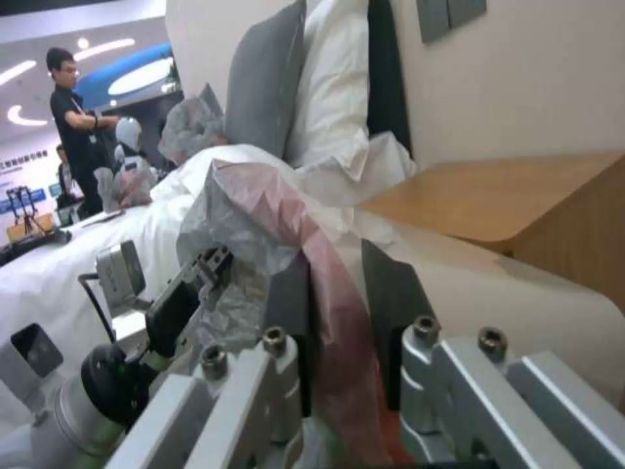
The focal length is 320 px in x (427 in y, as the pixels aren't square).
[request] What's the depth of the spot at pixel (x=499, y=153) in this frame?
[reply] 27.9 inches
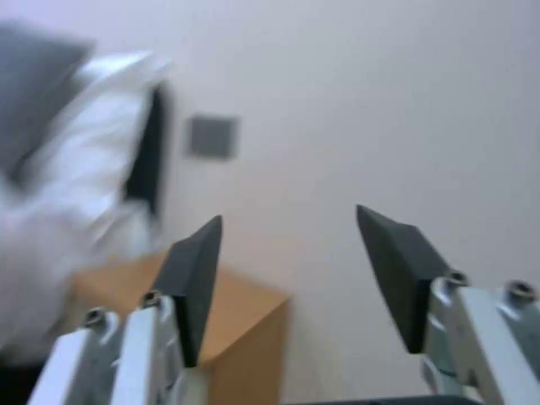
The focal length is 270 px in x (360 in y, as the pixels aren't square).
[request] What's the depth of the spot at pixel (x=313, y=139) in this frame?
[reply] 23.6 inches
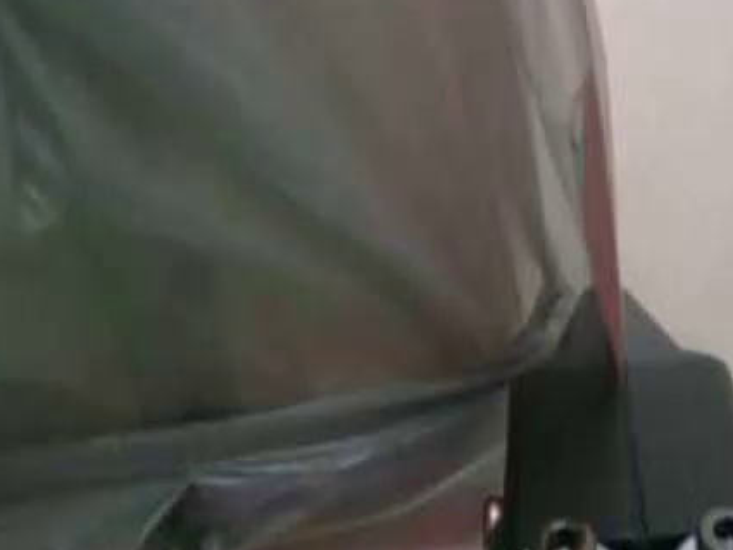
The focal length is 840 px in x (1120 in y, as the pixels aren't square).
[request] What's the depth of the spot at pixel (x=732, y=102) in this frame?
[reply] 23.5 inches
